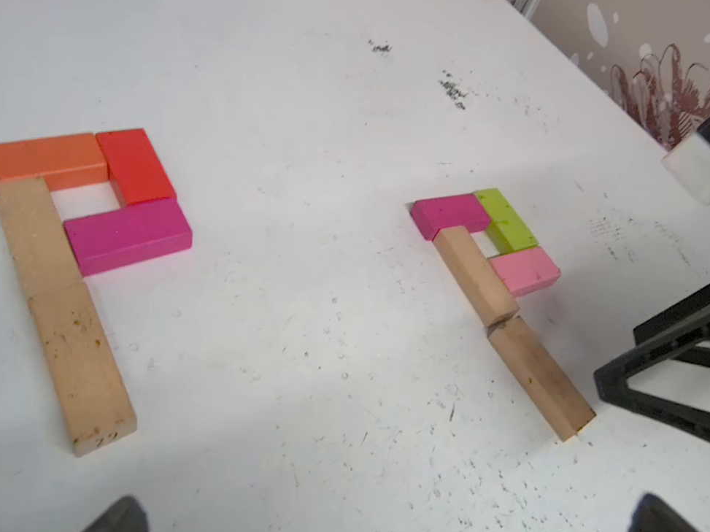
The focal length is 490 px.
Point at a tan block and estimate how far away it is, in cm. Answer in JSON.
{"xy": [560, 402], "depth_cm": 30.6}
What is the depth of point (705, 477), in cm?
32.7
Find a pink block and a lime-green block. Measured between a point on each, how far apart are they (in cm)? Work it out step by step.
Pink block: pixel (141, 232), depth ~ 27.9 cm
Lime-green block: pixel (511, 235), depth ~ 39.5 cm
Difference across the image ~ 24.0 cm
Depth difference = 39.5 - 27.9 = 11.6 cm
Total distance = sqrt(difference across the image**2 + depth difference**2) = sqrt(24.0**2 + 11.6**2) = 26.7 cm
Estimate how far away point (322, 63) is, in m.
0.49
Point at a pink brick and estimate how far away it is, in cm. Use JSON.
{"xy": [457, 210], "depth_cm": 39.0}
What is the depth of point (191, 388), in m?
0.25
